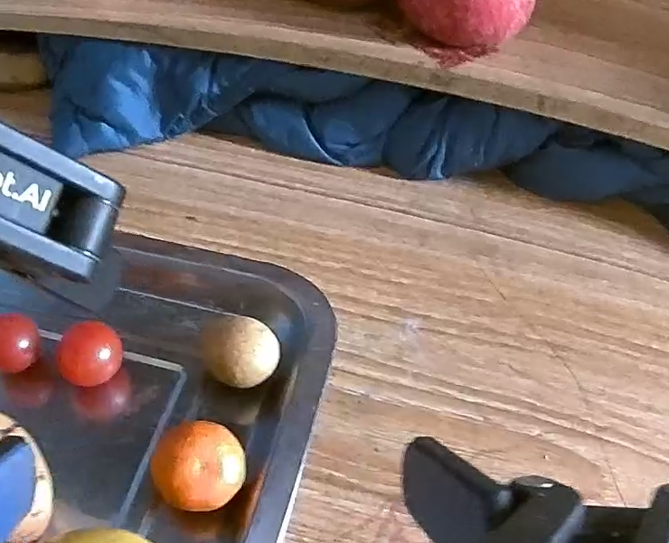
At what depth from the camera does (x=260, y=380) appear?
0.258m

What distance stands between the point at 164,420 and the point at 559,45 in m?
0.281

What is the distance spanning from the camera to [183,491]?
0.204 m

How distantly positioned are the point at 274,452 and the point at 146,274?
0.104 meters

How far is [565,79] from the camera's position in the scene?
1.050ft

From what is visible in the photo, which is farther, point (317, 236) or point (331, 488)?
point (317, 236)

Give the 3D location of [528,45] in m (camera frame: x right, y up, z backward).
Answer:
(0.108, 0.120, -0.342)

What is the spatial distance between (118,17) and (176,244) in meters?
0.145

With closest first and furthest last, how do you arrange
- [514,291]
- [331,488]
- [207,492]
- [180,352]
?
[207,492]
[331,488]
[180,352]
[514,291]

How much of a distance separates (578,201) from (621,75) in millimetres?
74

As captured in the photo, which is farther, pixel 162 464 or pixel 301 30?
pixel 301 30

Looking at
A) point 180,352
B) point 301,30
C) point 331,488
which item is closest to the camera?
point 331,488

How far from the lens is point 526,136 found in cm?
33.9

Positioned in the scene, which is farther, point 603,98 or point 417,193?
point 417,193

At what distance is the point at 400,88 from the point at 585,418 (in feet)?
0.622

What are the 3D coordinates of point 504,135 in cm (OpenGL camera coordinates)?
(8.9, 6.9, -33.8)

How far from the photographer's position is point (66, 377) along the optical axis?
24.2 centimetres

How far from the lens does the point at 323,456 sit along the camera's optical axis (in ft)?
0.784

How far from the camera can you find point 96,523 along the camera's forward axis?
21.0 centimetres

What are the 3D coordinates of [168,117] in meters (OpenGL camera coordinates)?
(-0.091, 0.087, -0.364)

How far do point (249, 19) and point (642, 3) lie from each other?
23.4 centimetres

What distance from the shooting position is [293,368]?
0.255m

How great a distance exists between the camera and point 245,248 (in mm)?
314
